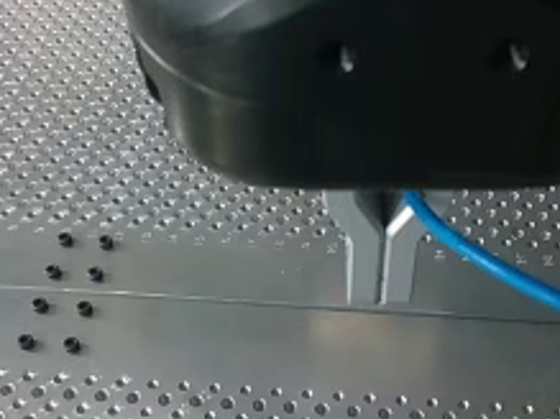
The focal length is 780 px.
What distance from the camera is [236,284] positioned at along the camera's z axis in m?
0.55

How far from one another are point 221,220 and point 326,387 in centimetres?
16.5

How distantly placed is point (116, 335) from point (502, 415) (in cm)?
25.8

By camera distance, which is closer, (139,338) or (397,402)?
(397,402)

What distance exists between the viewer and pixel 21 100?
27.53 inches

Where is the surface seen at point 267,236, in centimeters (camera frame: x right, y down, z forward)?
(-1.0, 2.0, 58.5)

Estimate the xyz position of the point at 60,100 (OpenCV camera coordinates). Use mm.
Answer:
(-192, -95, 699)

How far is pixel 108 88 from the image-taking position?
2.325ft

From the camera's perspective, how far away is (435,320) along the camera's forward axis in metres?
0.53

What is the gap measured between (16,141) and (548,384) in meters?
0.46

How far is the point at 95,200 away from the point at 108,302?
10.2 cm

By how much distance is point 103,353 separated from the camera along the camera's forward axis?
517 mm

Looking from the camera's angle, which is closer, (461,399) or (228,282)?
(461,399)

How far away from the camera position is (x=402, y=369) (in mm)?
502

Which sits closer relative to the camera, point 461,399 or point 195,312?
point 461,399

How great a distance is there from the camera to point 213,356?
0.51 m

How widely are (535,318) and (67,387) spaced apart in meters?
0.32

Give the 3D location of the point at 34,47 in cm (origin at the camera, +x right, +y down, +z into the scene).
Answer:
(-22.9, -15.1, 75.2)

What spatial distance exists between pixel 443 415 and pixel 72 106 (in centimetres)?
41.6

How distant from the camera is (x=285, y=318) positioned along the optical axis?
0.53 m

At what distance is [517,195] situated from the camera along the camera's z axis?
1.997 ft
